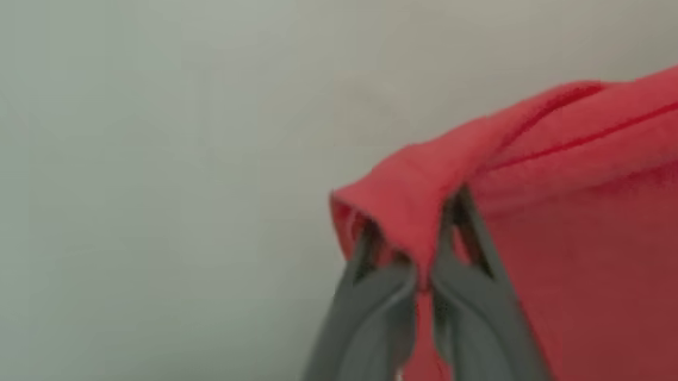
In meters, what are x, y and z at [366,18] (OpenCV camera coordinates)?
(0.015, -0.097, 0.322)

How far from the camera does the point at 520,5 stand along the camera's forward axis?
1.102 feet

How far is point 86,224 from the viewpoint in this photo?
1.234 feet

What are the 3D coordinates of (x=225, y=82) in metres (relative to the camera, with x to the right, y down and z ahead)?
(-0.063, -0.060, 0.331)

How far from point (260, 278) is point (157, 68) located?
18.0 centimetres

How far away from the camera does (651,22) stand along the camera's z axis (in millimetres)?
363

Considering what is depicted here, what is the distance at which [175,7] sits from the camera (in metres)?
0.298

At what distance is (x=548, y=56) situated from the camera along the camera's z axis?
1.205 feet

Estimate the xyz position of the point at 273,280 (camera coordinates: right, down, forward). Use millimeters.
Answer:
(-45, 64, 443)

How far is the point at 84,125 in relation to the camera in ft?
1.086

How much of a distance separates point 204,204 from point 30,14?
0.150 m

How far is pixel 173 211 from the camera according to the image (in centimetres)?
38.3

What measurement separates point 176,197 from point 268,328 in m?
0.146

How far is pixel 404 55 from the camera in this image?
34.3 centimetres

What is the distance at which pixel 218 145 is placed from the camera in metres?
0.359

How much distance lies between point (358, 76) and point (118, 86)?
0.430 ft
